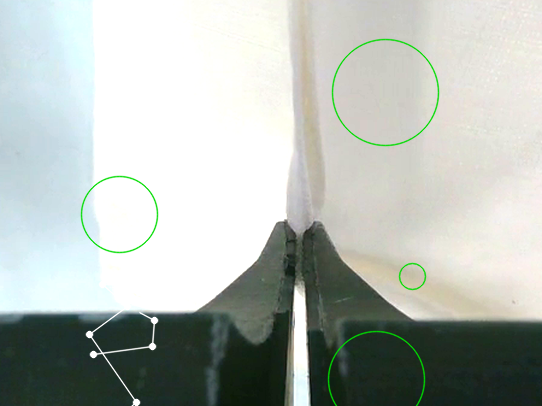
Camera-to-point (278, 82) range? It's roughly 6.9 in from the lens.
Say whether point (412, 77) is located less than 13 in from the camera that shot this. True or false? True
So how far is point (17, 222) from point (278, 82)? approx 7.2 in
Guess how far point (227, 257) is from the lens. 8.9 in, roughly.
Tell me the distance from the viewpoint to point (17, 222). Roughly 10.7 in from the viewpoint.
